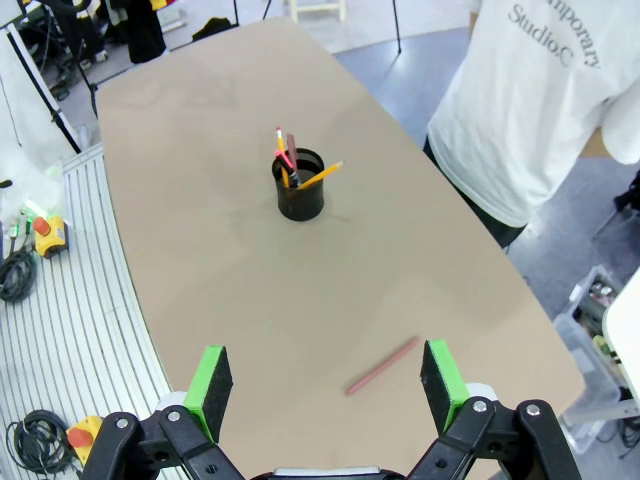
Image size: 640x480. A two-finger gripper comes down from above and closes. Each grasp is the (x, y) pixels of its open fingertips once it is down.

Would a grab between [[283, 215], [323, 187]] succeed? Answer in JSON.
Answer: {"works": false, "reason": "finger_hits_object"}

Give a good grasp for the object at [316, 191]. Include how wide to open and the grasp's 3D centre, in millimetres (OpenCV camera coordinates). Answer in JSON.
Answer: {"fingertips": [[268, 179], [303, 174]], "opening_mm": 56, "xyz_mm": [-55, -117, 570]}

